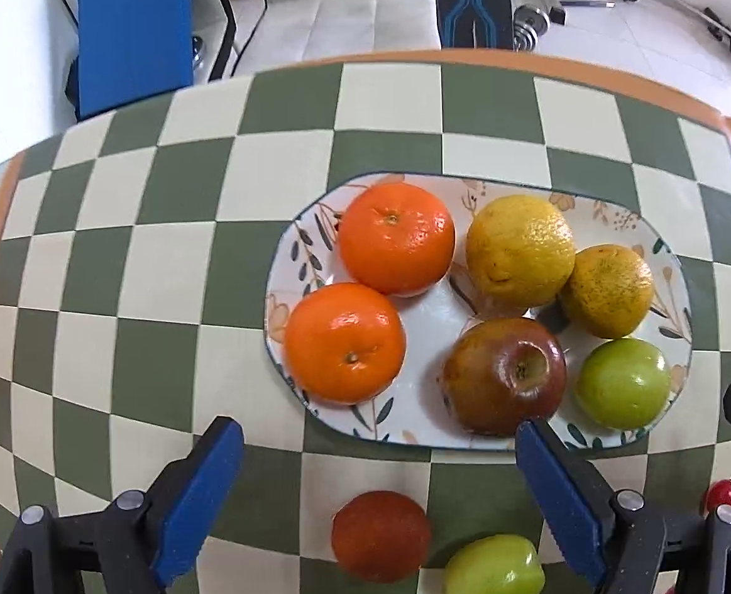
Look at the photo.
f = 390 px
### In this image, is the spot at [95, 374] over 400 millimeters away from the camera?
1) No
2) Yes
1

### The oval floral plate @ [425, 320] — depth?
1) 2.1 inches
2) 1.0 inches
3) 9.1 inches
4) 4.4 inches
3

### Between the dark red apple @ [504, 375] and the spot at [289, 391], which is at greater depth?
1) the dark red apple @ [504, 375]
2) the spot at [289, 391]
2

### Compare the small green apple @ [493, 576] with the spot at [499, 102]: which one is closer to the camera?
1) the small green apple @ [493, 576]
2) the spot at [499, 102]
1

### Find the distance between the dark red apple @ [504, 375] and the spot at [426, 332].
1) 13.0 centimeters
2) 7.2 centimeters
2

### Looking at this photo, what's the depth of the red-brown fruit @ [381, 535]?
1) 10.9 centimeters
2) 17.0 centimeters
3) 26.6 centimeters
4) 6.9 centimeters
2

